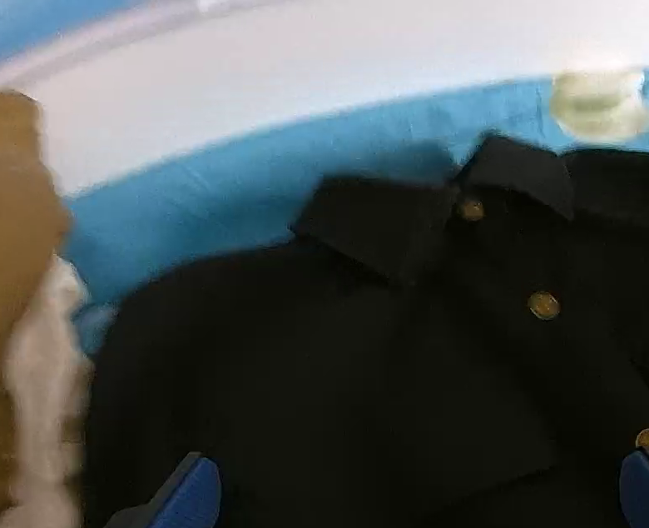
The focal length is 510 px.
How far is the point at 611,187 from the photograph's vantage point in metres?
0.282

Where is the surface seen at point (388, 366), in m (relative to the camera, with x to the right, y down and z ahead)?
(0.028, 0.045, 0.226)

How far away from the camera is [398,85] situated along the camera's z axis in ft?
1.205

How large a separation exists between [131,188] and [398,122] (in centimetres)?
20.0

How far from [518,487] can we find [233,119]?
29.1cm

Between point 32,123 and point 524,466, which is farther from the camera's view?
point 32,123

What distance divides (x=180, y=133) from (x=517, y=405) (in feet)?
0.908

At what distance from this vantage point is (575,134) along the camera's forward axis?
15.77 inches

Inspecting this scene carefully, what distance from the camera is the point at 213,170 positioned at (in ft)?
1.179

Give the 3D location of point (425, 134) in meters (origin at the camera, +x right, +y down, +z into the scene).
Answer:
(0.074, -0.099, 0.379)

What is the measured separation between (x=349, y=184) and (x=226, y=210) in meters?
0.098

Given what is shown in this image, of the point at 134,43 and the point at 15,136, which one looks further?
the point at 134,43

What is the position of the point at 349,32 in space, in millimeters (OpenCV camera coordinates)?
(12, -159, 331)

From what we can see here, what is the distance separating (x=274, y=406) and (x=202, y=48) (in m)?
0.229

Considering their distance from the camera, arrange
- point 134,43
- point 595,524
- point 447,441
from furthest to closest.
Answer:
point 134,43 > point 447,441 > point 595,524

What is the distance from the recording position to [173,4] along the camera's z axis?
285 mm

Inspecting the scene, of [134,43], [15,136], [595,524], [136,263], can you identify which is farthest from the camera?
[136,263]

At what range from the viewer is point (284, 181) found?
371mm

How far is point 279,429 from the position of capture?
0.208 metres

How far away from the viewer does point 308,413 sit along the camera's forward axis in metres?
0.212

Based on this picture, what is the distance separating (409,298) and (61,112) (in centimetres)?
25.6

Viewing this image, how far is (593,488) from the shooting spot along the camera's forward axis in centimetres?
16.6

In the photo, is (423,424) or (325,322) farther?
(325,322)
